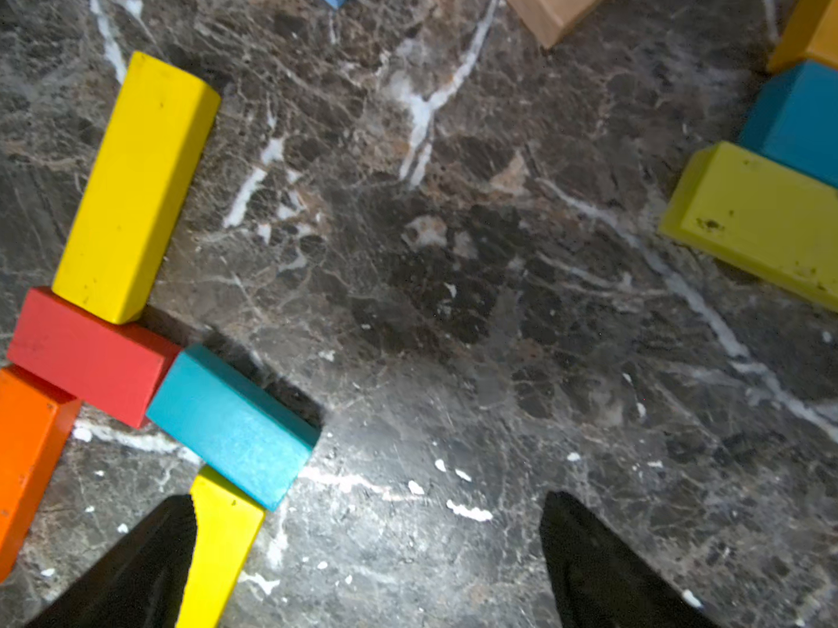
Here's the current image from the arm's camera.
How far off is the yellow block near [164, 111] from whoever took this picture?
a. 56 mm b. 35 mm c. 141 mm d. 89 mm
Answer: c. 141 mm
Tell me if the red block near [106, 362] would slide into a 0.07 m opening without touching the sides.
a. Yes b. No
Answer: a. Yes
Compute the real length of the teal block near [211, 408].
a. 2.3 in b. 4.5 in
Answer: a. 2.3 in
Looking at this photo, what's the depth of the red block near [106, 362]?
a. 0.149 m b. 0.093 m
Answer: a. 0.149 m
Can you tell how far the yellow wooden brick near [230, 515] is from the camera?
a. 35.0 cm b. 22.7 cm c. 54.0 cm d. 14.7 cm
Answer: d. 14.7 cm
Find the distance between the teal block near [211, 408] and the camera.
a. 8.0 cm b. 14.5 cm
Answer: b. 14.5 cm
